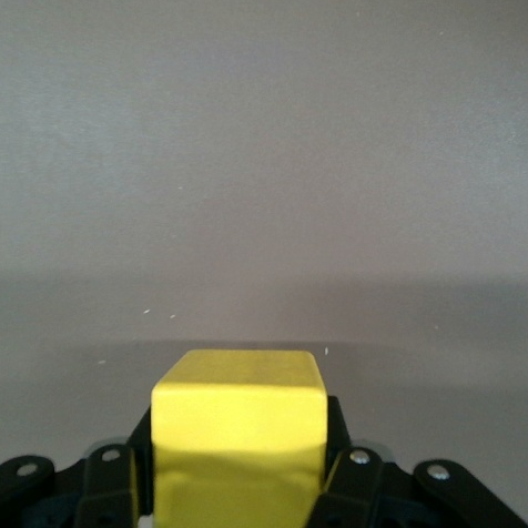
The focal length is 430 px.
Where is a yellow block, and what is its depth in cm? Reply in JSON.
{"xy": [239, 416], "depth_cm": 12.0}
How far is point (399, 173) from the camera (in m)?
0.20
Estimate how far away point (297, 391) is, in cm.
12.1
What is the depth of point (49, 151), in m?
0.20
